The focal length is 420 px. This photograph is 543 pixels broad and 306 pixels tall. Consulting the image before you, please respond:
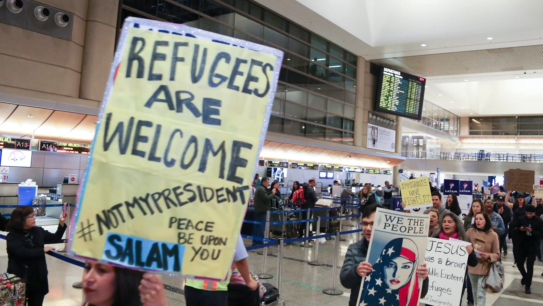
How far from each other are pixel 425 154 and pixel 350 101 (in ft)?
56.6

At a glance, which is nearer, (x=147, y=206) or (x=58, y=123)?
(x=147, y=206)

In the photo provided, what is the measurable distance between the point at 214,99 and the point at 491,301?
23.4ft

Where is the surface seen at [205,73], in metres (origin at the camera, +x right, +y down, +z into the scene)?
(-0.27, -0.32, 1.70)

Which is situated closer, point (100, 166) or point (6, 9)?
point (100, 166)

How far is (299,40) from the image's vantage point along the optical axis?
17.6m

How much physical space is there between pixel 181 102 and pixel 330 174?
79.9ft

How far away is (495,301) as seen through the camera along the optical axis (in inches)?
275

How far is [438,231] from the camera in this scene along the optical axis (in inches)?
194

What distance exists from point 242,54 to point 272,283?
20.1ft

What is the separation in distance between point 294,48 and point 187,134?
16449 mm

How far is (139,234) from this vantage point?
5.00ft

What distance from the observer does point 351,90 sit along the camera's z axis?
2086cm

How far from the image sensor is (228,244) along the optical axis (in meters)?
1.61

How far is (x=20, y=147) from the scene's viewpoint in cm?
1054

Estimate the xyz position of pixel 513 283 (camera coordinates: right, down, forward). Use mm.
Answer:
(4789, 2585, 8294)

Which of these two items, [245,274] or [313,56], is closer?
[245,274]

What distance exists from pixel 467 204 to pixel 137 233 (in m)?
15.6

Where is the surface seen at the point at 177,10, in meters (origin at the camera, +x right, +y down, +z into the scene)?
(-2.88, -4.34, 12.86)

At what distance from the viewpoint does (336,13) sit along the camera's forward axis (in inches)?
611

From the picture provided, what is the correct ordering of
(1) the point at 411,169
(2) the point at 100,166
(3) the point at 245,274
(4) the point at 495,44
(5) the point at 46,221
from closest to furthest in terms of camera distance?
(2) the point at 100,166, (3) the point at 245,274, (5) the point at 46,221, (4) the point at 495,44, (1) the point at 411,169

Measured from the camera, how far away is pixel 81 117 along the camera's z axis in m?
10.5

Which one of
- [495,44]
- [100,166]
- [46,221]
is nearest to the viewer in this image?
[100,166]
